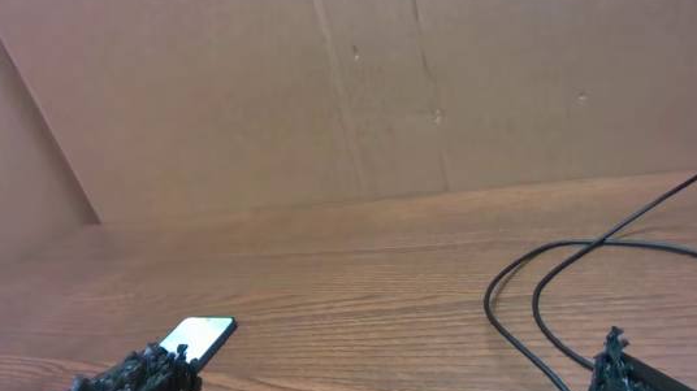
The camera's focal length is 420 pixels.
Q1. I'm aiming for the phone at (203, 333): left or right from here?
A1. Left

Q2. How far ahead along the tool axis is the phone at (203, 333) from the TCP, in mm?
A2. 282 millimeters

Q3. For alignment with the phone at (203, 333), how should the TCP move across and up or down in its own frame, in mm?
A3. Left: 203 millimeters and down: 230 millimeters

